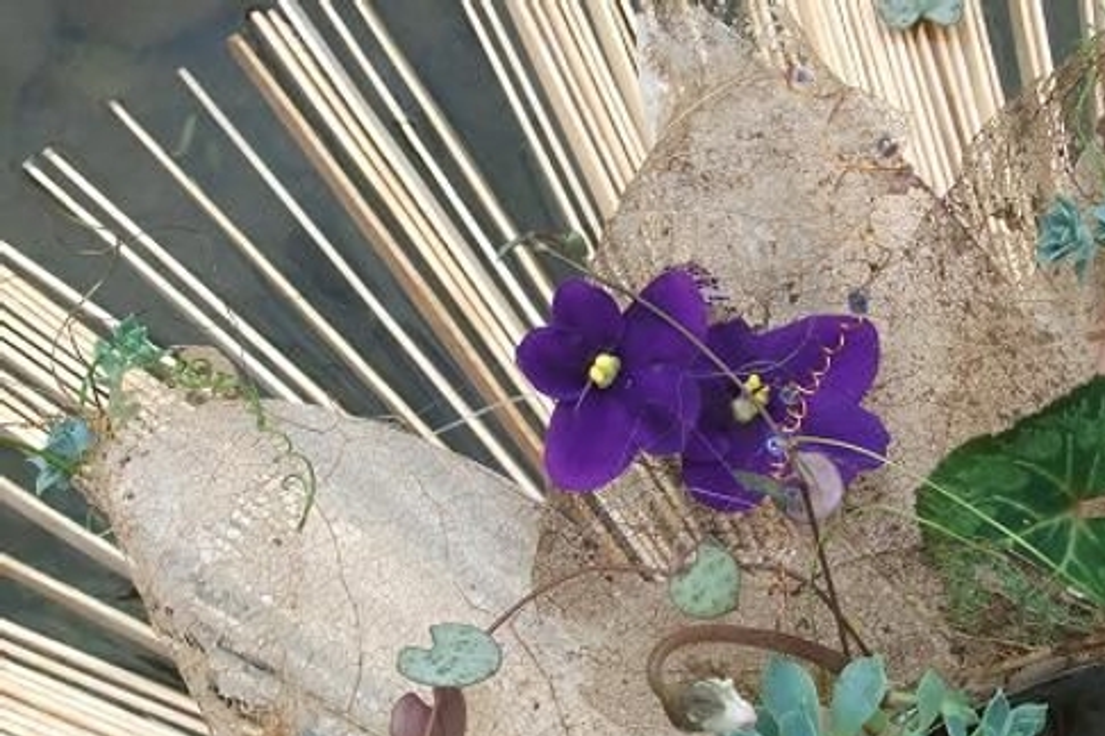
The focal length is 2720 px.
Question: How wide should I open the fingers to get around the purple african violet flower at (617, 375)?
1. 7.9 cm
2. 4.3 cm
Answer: 2

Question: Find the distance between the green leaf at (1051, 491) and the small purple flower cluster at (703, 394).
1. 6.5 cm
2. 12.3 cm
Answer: 1

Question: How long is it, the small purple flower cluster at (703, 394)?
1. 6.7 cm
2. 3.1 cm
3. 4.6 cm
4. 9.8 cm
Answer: 1

